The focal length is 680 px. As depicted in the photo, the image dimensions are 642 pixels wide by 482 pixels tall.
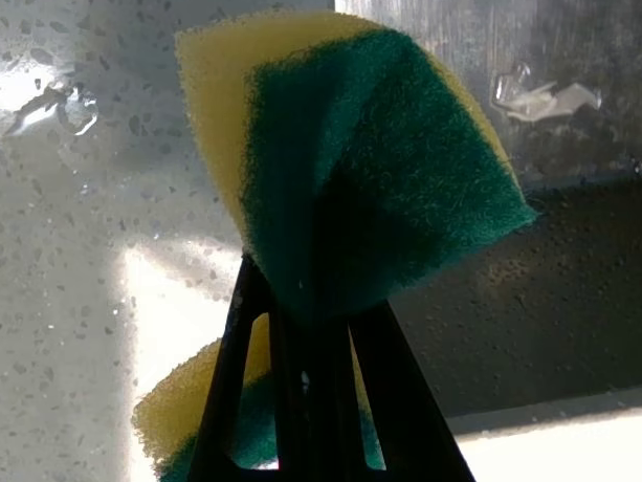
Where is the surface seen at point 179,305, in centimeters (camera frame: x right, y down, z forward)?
(-5.0, 2.3, 23.1)

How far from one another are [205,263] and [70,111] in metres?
0.065

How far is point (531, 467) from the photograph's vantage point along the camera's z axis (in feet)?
0.977

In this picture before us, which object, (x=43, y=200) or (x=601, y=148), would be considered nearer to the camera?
(x=43, y=200)

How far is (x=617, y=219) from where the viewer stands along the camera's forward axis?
1.509 ft

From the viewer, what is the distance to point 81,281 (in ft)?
0.718

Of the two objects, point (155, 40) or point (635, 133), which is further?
point (635, 133)

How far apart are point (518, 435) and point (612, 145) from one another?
10.78 inches

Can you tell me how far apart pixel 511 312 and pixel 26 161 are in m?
0.262

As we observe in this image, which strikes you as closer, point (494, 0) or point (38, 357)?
point (38, 357)

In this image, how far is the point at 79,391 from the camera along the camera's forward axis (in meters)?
0.235

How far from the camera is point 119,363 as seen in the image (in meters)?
0.234

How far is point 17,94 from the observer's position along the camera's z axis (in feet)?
0.632

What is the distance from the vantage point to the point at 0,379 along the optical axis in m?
0.226

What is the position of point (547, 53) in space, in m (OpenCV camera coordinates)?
(0.140, -0.117, 0.460)

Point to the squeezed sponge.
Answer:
(367, 162)

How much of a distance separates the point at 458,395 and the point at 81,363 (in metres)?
0.168

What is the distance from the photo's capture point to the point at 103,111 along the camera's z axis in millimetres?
200
